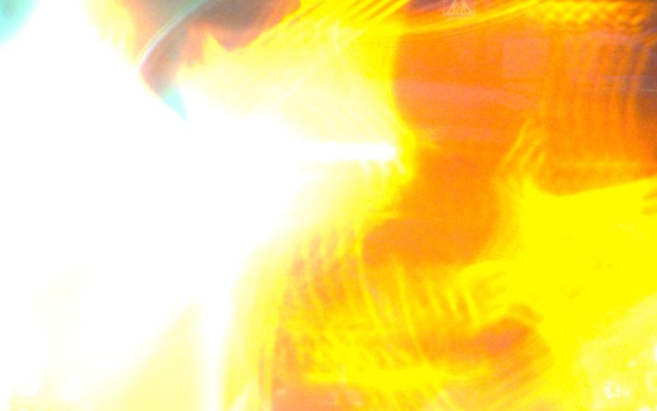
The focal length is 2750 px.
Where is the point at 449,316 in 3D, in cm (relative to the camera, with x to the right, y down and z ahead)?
(23, 21, 522)

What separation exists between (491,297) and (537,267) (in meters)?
0.11

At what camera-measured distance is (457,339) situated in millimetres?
5238

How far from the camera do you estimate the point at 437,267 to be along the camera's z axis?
5.26m

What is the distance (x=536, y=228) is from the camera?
5.37 m

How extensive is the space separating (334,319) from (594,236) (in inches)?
21.6

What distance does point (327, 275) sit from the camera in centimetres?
527

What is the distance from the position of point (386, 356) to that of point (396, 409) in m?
0.10

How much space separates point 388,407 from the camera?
522cm

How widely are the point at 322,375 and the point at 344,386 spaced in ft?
0.15

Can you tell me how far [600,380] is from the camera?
17.3ft

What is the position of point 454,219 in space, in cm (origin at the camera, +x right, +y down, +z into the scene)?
(25, 3, 538)

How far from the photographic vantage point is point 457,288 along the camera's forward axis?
526 cm

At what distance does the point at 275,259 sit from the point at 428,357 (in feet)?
1.14

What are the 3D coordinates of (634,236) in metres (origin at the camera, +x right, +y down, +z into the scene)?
(0.60, 0.06, 5.39)

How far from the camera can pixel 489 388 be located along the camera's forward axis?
525 centimetres

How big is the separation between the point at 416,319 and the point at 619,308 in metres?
0.40

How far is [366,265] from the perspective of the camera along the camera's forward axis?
5.25m
